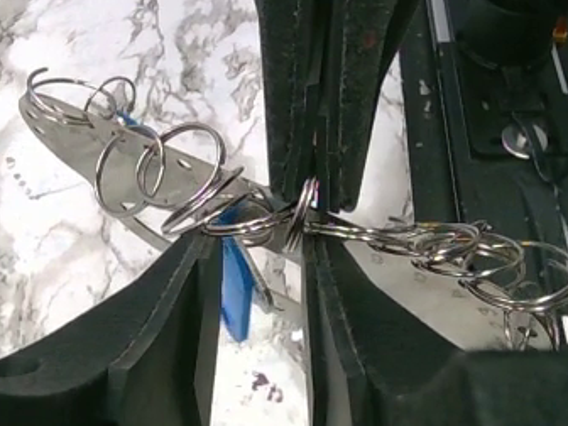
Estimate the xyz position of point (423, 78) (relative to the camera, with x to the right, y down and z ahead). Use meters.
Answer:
(0.103, -0.100, 0.483)

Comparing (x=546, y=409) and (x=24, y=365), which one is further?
(x=24, y=365)

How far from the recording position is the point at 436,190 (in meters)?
0.43

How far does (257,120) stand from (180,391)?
37.5 centimetres

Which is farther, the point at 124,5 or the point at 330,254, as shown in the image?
the point at 124,5

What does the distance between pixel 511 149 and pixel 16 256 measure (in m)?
0.33

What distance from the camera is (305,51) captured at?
11.3cm

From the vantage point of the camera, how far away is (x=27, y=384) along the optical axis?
0.217 ft

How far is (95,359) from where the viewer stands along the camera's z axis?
79 mm

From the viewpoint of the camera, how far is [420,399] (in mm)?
43

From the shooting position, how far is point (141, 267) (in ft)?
1.35

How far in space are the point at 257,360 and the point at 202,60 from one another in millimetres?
236

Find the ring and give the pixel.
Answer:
(298, 212)

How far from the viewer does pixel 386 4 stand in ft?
0.35

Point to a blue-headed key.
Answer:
(235, 291)

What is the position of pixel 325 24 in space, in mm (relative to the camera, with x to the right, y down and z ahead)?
(7, -32, 112)

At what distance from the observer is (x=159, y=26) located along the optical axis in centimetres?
51.9
